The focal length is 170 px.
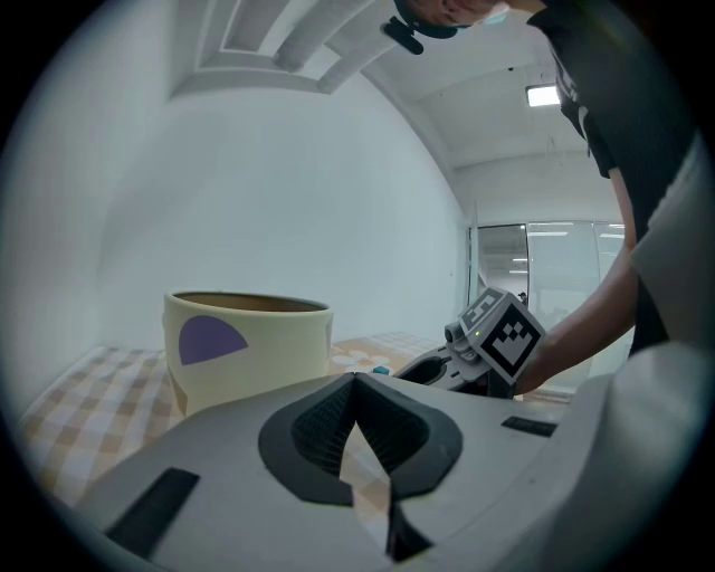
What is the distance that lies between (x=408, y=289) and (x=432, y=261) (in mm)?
460

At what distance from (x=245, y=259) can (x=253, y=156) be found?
1.052 feet

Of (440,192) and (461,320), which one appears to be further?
(440,192)

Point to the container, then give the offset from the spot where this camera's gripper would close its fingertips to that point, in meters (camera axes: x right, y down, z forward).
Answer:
(248,342), offset (-0.077, -0.017, -0.017)

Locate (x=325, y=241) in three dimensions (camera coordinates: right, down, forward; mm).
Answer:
(-114, -158, 593)

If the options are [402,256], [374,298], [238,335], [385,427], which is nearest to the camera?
[385,427]

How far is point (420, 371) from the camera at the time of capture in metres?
0.209

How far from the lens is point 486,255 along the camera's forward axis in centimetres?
288.8

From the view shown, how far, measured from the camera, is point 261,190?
1.390ft

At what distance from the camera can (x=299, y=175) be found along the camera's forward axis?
50.2 cm

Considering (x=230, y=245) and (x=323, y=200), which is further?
(x=323, y=200)

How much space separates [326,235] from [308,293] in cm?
22.1

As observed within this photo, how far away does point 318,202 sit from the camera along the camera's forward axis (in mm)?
562

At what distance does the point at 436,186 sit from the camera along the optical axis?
1366 millimetres

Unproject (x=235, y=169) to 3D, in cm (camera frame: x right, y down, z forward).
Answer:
(-34.8, -33.2, 36.1)

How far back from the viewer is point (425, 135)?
5.084 feet

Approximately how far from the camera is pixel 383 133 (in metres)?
0.811

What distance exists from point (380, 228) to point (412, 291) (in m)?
0.481
